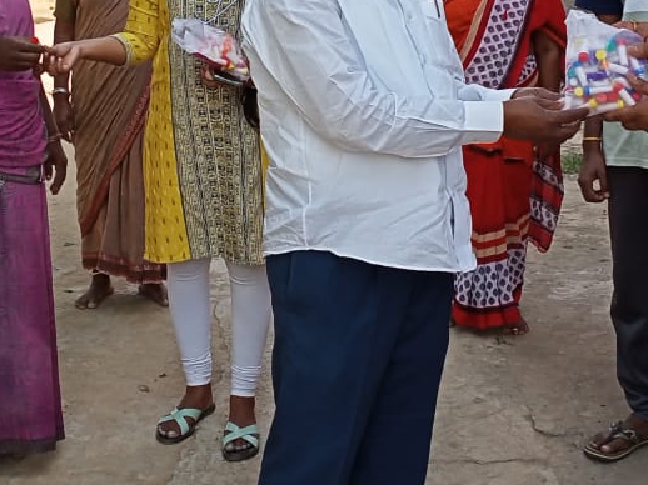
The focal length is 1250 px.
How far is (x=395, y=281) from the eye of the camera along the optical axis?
2472 millimetres

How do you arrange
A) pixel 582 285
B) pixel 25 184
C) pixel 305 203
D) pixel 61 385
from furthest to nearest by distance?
1. pixel 582 285
2. pixel 61 385
3. pixel 25 184
4. pixel 305 203

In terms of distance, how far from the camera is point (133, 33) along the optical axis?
3763 mm

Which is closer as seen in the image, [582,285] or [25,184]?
[25,184]

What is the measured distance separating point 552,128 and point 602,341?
2589 mm

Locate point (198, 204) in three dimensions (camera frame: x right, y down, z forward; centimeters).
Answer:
(-38, -12, 382)

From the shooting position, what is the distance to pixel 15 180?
3.65 metres

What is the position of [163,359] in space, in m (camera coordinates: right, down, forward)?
(-0.60, 0.43, 4.72)

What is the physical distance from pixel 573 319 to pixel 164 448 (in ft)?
6.42

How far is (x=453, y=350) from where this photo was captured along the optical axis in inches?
189

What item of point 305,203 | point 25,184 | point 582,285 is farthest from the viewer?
point 582,285

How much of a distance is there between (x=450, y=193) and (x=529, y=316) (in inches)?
110

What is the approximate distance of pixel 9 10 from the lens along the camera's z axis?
11.5 feet

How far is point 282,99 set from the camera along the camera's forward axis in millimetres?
2444

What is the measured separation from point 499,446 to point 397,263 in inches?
66.7

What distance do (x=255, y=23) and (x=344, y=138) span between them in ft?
1.08

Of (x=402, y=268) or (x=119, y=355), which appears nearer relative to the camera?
(x=402, y=268)

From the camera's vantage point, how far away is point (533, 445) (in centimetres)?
393

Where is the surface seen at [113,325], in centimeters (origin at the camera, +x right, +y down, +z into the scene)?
(-86, 33, 513)

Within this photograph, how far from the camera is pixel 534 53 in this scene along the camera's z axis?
4.67 metres

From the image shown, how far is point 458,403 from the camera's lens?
4284mm

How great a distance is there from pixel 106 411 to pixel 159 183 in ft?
2.74

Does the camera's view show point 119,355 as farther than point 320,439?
Yes
